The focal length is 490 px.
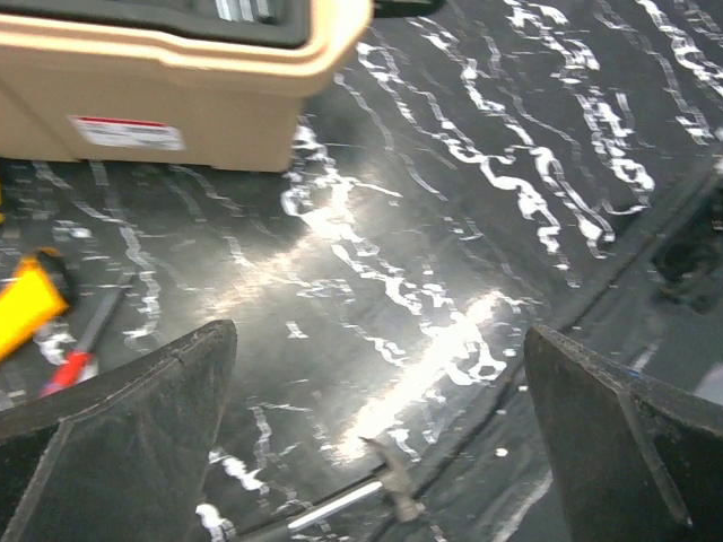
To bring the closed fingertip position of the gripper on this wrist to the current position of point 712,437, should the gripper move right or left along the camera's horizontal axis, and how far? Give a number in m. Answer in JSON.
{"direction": "right", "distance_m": 0.043}

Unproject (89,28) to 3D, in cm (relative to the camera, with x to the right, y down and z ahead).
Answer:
(-10.6, -9.5, 19.5)

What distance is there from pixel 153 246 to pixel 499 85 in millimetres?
320

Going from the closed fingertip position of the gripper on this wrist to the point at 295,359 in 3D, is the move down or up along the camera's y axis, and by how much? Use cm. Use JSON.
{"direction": "down", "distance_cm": 4.5}

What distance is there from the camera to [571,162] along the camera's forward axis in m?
0.43

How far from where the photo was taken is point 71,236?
0.35 meters

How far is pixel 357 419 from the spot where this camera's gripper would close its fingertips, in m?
0.23

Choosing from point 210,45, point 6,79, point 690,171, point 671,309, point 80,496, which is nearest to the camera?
point 80,496

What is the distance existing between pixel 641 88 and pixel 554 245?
196 millimetres

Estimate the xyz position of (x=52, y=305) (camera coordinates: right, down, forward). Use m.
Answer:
(-0.195, 0.022, 0.315)

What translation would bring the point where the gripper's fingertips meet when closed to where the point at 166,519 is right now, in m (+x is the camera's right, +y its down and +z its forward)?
(-0.047, 0.034, -0.044)

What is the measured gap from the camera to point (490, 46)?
438 mm

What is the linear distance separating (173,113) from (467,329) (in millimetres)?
255

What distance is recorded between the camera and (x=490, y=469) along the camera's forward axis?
367mm

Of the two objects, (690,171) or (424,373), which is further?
(690,171)

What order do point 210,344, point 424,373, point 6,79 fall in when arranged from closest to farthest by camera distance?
point 210,344 < point 6,79 < point 424,373

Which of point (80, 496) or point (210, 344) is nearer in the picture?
point (80, 496)

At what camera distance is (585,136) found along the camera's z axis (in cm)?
43.9

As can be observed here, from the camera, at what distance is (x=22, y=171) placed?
0.35 m

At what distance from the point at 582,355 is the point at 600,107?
1.371 ft

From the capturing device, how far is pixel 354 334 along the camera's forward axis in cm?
36.8

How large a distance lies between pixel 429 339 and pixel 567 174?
198 mm

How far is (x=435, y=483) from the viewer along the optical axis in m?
0.36

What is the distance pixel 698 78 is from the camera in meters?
0.48

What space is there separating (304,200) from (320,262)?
50mm

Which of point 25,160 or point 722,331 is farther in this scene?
point 722,331

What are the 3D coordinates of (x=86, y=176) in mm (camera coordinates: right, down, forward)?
(-195, -67, 355)
